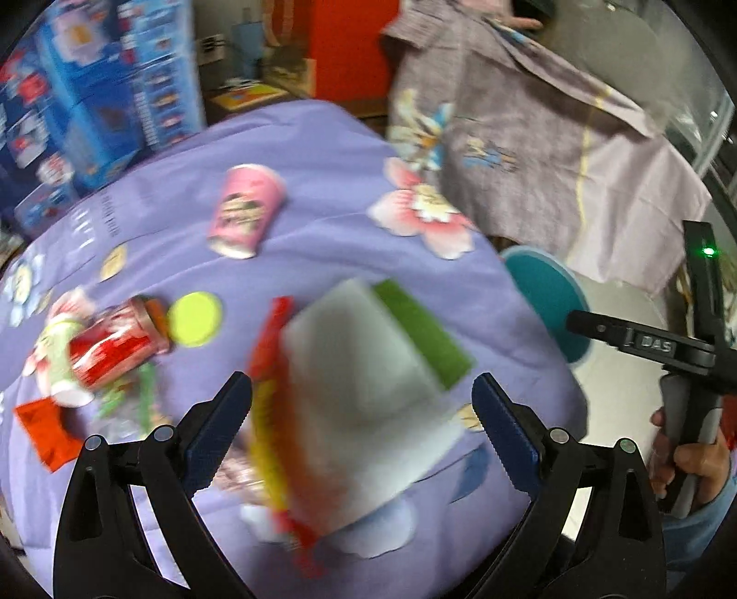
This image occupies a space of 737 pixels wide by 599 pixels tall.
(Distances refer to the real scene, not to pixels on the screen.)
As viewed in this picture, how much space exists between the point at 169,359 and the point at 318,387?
6.42 inches

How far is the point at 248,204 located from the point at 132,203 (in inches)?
8.88

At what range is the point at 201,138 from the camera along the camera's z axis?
0.338 m

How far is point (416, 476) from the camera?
14.8cm

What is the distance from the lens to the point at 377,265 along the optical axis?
299mm

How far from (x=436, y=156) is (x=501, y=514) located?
2.173ft

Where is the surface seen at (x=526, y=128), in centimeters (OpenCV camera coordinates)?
(39.0, -40.2, 49.2)

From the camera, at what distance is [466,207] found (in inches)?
20.33

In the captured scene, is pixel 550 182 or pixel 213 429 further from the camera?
pixel 550 182

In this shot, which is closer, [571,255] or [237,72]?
[571,255]

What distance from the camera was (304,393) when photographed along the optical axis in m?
0.170

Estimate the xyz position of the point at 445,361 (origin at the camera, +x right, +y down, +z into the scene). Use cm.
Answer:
(5.9, 4.4, 18.7)

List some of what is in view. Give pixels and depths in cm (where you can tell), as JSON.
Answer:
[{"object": "grey flowered cloth", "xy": [530, 138], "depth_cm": 49.5}, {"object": "purple flowered cloth", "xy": [323, 184], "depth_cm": 34.4}, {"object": "yellow-green lid", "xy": [195, 319], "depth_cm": 23.6}, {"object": "pink paper cup", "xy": [244, 210], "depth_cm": 25.4}, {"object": "red can", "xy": [111, 348]}]

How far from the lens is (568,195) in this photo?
46.7 centimetres

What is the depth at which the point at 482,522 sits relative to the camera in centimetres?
17.4

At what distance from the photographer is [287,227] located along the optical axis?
313 millimetres

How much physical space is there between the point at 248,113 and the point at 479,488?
57.2 cm

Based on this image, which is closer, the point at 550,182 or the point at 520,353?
the point at 520,353
